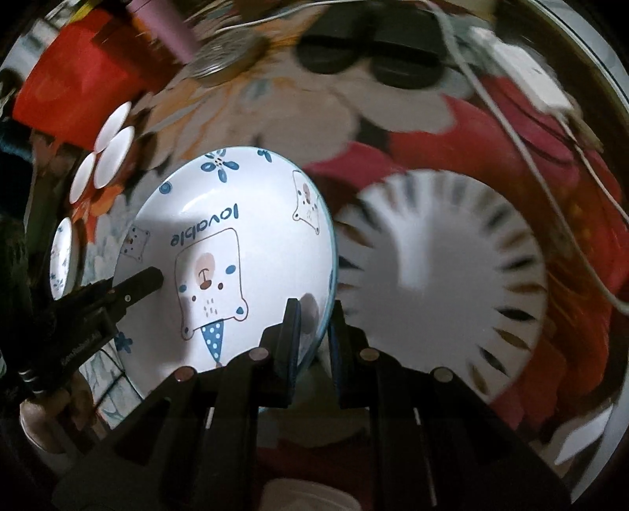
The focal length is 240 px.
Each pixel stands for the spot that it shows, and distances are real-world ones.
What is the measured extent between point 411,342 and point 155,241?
0.727ft

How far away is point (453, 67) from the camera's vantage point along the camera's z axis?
0.684 feet

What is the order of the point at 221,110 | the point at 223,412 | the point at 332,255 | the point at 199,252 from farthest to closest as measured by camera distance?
the point at 221,110, the point at 199,252, the point at 332,255, the point at 223,412

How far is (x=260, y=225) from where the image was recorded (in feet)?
0.511

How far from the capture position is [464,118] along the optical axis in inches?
7.72

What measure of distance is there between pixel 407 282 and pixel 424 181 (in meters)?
0.081

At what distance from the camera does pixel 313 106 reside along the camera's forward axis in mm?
242

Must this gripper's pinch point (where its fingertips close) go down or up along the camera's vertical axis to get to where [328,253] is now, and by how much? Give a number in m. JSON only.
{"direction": "up", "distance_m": 0.035}

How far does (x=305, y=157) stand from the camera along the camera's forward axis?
23.1cm

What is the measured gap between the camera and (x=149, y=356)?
0.140 metres

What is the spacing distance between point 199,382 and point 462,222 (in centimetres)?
20.1

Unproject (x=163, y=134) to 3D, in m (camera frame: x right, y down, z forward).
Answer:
(-0.239, -0.188, 0.307)

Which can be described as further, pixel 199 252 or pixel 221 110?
pixel 221 110

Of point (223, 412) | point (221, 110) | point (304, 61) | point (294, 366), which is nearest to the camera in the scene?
point (223, 412)

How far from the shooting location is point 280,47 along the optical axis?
0.929 feet

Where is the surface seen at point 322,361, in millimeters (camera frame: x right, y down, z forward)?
(10, 96, 191)

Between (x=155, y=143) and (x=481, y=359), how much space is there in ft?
1.657

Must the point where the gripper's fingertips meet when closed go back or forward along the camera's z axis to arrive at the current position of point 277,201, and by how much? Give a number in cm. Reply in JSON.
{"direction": "forward", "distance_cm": 2.1}

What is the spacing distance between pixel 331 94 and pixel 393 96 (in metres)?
0.073

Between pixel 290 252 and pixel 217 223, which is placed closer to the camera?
pixel 290 252

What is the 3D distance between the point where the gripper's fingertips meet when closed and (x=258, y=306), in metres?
0.034

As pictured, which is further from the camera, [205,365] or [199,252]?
[199,252]

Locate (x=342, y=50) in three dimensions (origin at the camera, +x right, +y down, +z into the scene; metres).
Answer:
(0.041, -0.254, 0.228)

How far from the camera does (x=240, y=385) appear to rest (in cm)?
6.0

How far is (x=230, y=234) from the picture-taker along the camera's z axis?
163mm

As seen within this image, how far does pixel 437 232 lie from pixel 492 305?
8.1 centimetres

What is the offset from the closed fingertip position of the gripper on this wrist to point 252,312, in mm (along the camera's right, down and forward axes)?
(-36, 1, 11)
